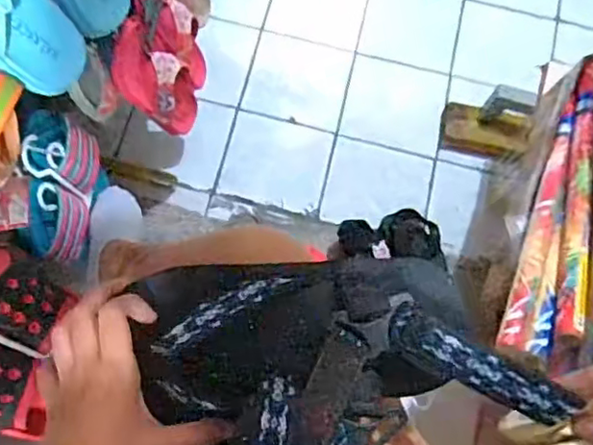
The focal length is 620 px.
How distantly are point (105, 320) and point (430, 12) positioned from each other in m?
1.28

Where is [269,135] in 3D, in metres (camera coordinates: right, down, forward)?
(-0.063, -0.169, 1.272)

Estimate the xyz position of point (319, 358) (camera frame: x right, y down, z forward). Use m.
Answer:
(0.012, 0.083, 0.372)

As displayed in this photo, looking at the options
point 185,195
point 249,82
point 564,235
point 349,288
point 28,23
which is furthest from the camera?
point 249,82

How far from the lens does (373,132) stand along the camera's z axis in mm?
1312

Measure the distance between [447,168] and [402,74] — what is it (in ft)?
0.77

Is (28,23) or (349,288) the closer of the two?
(349,288)

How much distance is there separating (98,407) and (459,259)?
953 millimetres

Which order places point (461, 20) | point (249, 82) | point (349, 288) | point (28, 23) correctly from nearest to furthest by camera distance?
point (349, 288) → point (28, 23) → point (249, 82) → point (461, 20)

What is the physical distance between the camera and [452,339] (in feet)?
1.19

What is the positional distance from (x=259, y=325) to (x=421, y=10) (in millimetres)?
1243

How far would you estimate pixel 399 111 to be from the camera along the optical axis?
1.34 m

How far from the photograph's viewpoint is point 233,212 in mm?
1176

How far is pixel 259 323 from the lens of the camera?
0.37 meters

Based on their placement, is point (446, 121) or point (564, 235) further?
point (446, 121)

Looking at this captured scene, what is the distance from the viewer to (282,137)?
4.180ft

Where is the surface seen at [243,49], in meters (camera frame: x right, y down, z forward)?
(-0.121, -0.358, 1.333)

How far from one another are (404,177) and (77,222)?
688mm

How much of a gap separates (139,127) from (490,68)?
28.87 inches

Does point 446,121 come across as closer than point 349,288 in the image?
No

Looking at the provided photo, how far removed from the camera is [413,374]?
0.37 m

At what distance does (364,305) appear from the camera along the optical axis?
1.245 feet

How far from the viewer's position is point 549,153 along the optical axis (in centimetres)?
91.3
